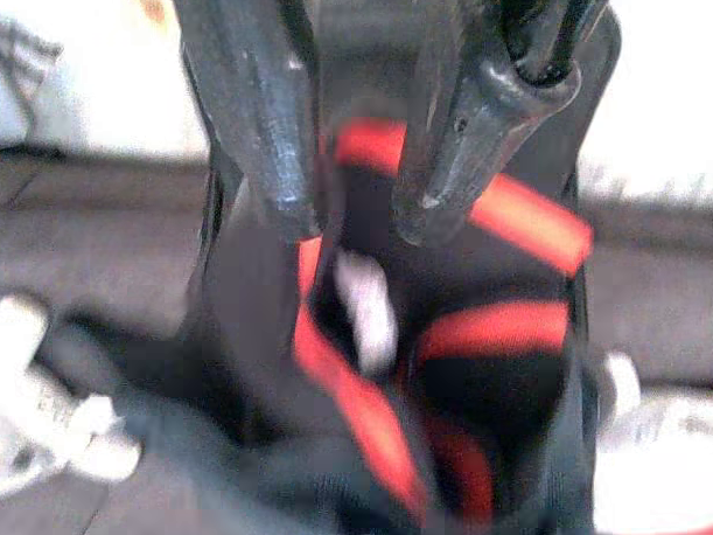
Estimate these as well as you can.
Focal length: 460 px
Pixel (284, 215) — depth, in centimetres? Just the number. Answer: 8.2
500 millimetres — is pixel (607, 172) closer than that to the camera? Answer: No.
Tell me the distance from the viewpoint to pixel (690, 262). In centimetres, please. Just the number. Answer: 83.8
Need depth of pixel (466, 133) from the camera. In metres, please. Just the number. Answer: 0.066
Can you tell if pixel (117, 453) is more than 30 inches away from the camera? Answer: Yes.
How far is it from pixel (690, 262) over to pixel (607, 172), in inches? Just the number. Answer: 9.2
